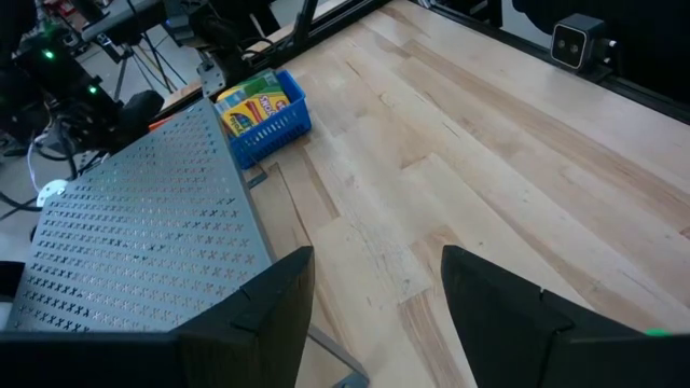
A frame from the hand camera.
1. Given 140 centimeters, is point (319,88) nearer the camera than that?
Yes
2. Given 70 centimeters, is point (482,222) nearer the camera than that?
Yes
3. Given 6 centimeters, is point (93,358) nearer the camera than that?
Yes
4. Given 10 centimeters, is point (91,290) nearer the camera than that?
No
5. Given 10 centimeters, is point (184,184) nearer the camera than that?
No
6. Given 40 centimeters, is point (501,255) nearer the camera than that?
Yes
